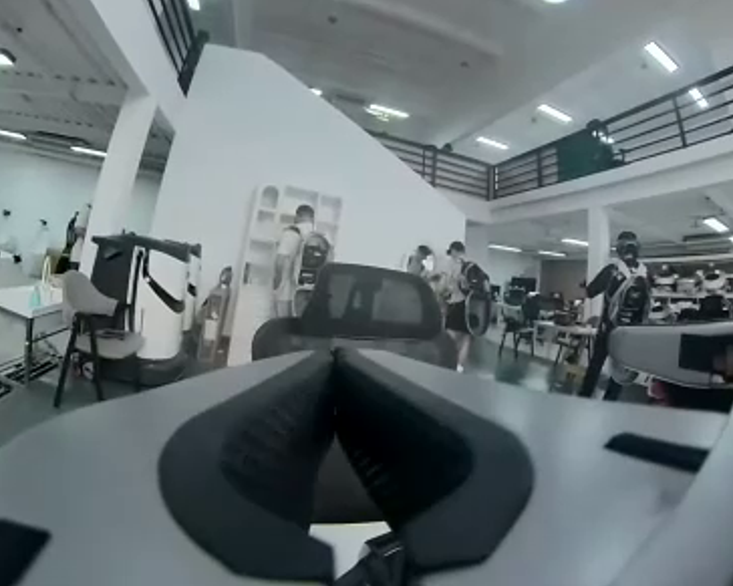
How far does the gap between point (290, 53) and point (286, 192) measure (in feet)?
16.772

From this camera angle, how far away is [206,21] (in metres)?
4.205

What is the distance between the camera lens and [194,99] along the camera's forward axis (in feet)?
9.532

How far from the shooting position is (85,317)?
134.9cm

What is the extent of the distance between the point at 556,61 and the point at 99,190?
26.694 ft

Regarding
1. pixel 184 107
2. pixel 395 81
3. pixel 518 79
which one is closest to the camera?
pixel 184 107

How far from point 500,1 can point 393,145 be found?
11.744 ft

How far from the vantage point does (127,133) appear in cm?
200.9

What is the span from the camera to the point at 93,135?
3.681m

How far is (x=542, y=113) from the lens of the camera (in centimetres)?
639.8

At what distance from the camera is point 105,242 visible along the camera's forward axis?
1.725 metres

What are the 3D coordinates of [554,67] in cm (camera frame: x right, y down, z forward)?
(430.7, -448.1, 491.8)

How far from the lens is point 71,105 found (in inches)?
105.14

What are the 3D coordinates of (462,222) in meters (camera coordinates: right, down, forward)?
(1.402, -0.967, 4.306)

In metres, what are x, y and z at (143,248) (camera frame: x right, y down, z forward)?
(-1.572, -0.228, 1.846)

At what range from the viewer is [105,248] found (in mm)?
1727

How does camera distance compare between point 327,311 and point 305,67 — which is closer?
point 327,311

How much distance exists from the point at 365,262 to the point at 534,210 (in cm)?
351.5

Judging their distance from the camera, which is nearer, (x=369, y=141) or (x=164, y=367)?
(x=164, y=367)

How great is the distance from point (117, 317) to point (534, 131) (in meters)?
9.648

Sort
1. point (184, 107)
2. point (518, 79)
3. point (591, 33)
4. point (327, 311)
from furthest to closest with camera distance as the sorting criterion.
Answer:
1. point (518, 79)
2. point (591, 33)
3. point (184, 107)
4. point (327, 311)

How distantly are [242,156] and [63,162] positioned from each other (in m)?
4.815

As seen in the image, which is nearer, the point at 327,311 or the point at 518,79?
the point at 327,311
